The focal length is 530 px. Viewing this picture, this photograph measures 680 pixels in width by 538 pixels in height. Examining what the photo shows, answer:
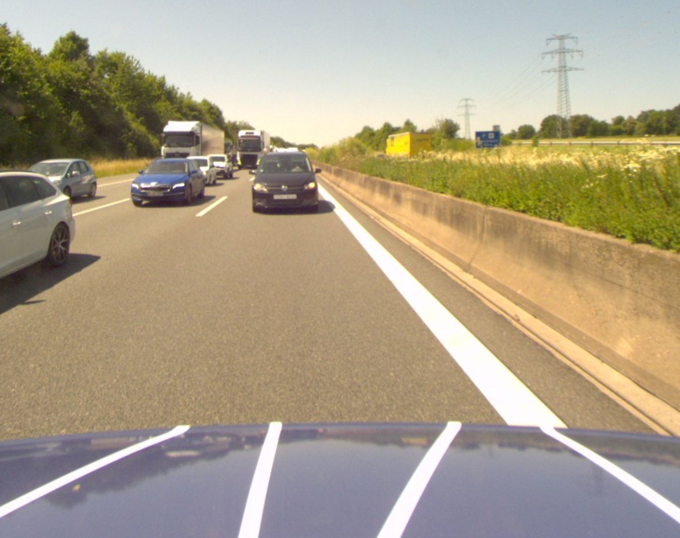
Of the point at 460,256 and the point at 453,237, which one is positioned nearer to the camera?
the point at 460,256

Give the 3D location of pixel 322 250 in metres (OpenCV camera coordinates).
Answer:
(-0.35, -0.34, 9.23)

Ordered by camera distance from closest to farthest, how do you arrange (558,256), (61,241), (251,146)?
(558,256) < (61,241) < (251,146)

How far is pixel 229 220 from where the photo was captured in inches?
519

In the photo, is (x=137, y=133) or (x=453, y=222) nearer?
(x=453, y=222)

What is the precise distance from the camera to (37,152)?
3233 cm

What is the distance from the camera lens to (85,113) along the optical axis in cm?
4563

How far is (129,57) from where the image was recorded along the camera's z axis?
6677 centimetres

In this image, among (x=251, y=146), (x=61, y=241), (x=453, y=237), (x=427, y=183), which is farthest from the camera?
(x=251, y=146)

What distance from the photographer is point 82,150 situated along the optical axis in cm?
4378

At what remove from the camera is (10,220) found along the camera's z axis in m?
5.97

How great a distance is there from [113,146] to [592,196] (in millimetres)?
53260

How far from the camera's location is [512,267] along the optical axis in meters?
6.20

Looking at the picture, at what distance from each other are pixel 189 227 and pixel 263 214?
9.67 feet

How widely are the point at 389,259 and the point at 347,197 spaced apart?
11.9 metres

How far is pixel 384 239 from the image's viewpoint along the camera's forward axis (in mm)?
10383

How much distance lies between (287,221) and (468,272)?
259 inches

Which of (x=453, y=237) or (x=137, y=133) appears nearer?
(x=453, y=237)

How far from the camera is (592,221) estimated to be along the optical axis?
17.7ft

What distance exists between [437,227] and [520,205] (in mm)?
2920

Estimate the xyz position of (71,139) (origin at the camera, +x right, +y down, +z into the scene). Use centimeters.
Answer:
(-2307, -1073, 4150)

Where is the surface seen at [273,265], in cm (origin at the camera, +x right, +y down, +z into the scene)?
(-103, -7, 805)

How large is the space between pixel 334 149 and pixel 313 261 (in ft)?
79.3
